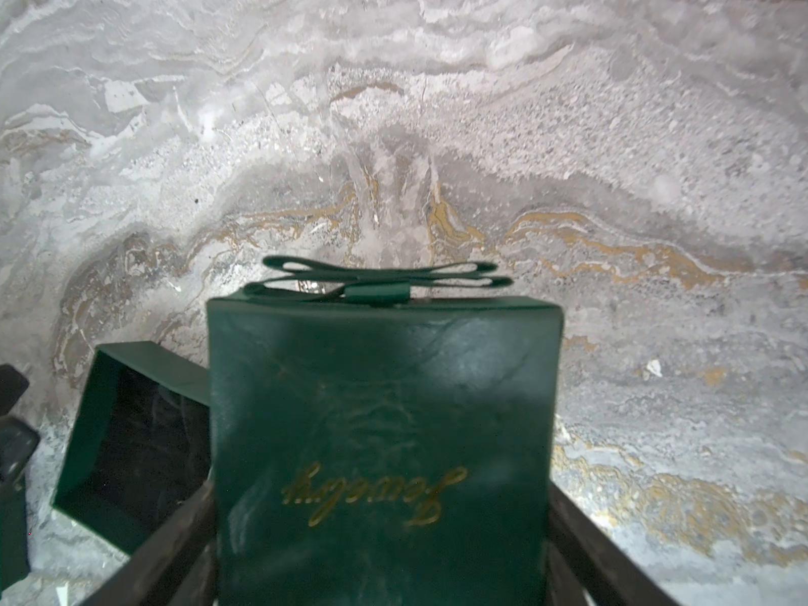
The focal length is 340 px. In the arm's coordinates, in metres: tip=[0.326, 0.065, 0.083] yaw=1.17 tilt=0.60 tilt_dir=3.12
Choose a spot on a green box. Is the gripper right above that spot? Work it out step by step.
Green box: pixel (136, 459)
Where the gripper would land: (419, 422)
Offset right in the picture ≈ -0.151 m
Offset up in the picture ≈ -0.025 m
Picture right, in the arm's axes = (cos(yaw), sin(yaw)) = (cos(1.17), sin(1.17)) = (0.390, 0.921)
Picture up, in the arm's axes = (-sin(yaw), cos(yaw)) = (-0.921, 0.390)
Move = offset right · picture right + offset up · picture up = -0.151 · (0.390, 0.921) + (-0.025) · (-0.921, 0.390) = (-0.036, -0.149) m
Goal = tip + move = (0.326, 0.065) + (-0.036, -0.149) = (0.290, -0.084) m
Distance to move = √((-0.036)² + (-0.149)²) = 0.153 m
Lined up (within 0.02 m)? 0.153 ≥ 0.02, so no
